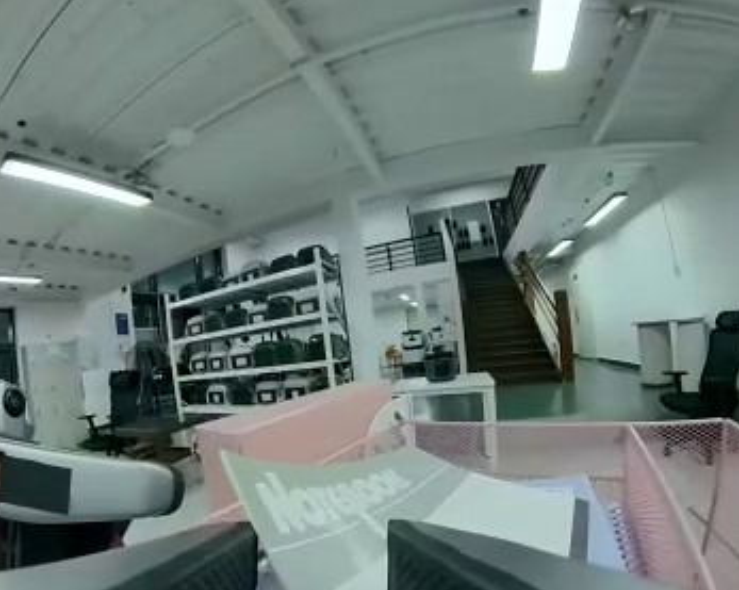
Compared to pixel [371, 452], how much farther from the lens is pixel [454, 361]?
approx. 2.12 m
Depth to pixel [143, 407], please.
approx. 3.25 m
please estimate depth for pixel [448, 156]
approx. 3.01 m
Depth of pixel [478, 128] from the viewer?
approx. 2.79 m
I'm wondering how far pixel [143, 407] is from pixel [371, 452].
approx. 4.26 m
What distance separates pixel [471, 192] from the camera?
approx. 5.46 m
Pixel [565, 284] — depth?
approx. 4.82 m
